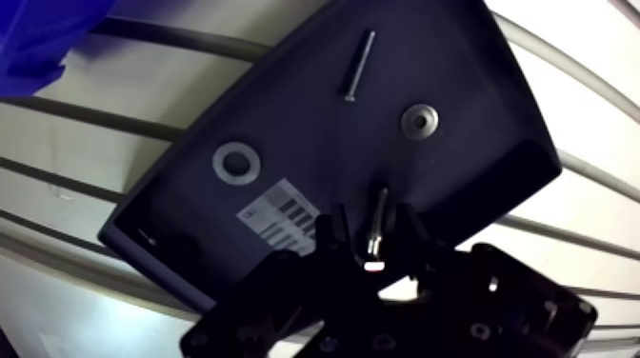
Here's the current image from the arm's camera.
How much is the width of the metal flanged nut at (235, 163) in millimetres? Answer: 23
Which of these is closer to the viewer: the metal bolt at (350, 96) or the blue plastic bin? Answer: blue plastic bin
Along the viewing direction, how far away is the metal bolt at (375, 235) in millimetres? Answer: 186
